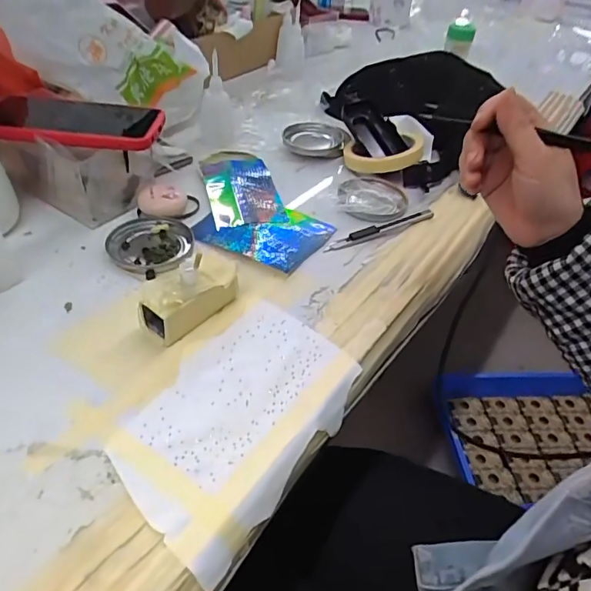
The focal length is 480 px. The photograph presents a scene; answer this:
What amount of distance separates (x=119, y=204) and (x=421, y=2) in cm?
113.7

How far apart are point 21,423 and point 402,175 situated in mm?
466

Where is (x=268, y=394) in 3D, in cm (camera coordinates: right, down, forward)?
(-2.0, 7.2, 34.7)

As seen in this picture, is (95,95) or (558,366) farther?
(558,366)

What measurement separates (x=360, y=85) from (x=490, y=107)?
0.400 m

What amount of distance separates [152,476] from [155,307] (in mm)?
121

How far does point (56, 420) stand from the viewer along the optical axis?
0.320m

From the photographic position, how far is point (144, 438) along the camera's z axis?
1.034 feet

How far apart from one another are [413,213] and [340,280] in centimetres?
14.6

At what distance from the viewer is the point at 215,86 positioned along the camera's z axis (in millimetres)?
594

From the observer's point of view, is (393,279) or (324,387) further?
(393,279)

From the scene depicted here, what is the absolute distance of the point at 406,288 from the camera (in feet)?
1.454

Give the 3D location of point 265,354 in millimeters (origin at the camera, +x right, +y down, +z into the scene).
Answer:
(-23, 46, 375)

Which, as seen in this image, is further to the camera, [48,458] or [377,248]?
[377,248]

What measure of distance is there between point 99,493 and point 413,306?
290 mm

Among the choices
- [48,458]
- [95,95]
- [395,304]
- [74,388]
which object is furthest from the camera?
[95,95]

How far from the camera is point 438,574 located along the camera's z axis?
0.428 metres

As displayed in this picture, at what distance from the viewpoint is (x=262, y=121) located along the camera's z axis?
0.695 m

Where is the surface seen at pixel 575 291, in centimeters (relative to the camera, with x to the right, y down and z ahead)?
(21.2, -0.3, 36.1)

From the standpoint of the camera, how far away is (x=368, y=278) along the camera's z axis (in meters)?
0.451

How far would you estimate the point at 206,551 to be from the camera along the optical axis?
267 mm

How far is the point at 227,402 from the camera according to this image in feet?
1.118

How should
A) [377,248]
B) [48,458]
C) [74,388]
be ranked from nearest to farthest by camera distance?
[48,458]
[74,388]
[377,248]
